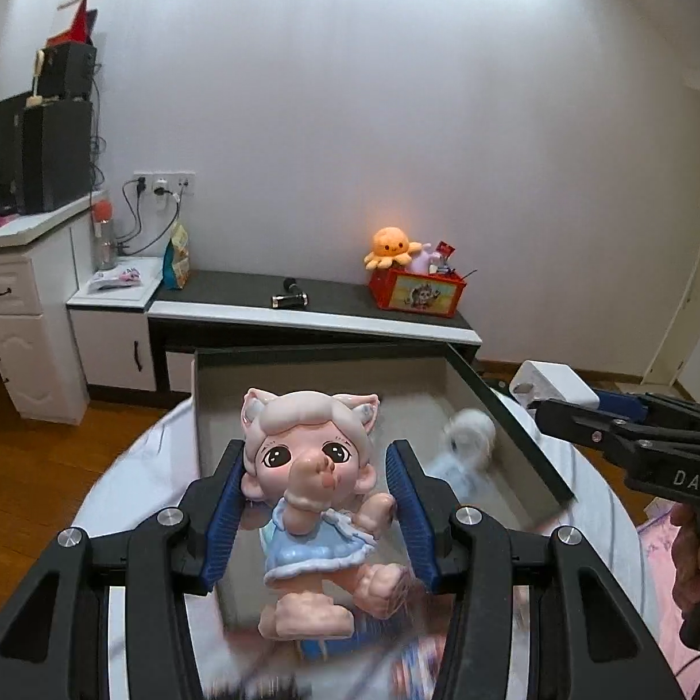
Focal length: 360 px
Against the box near (395, 289), in depth from the camera, the white charger block near (536, 379) is closer.
In order to be centred horizontally, the white charger block near (536, 379) would have to be shifted to the left.
